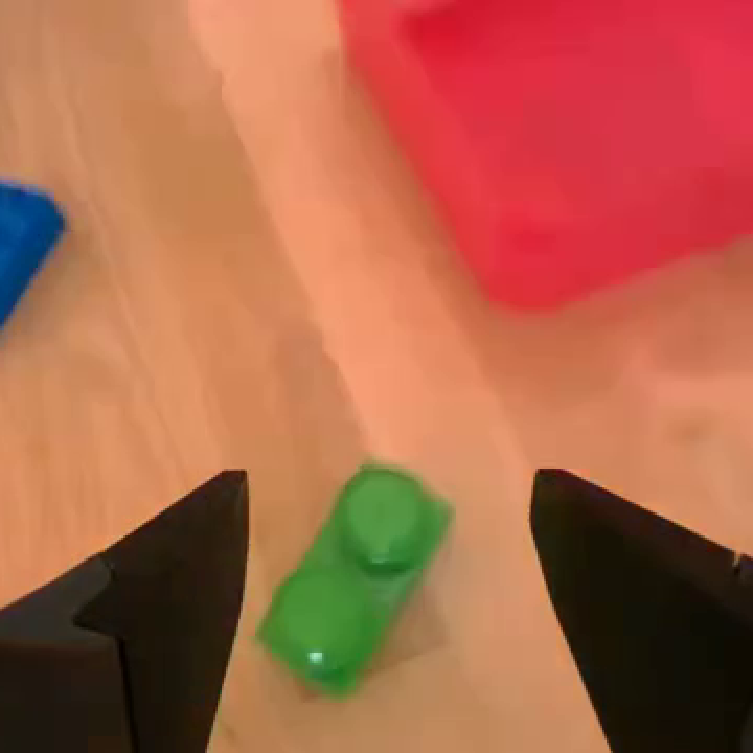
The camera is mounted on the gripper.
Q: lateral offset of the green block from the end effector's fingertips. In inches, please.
left 0.1in

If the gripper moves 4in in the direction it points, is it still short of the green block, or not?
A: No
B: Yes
A

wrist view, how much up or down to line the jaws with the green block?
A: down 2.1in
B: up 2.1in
A

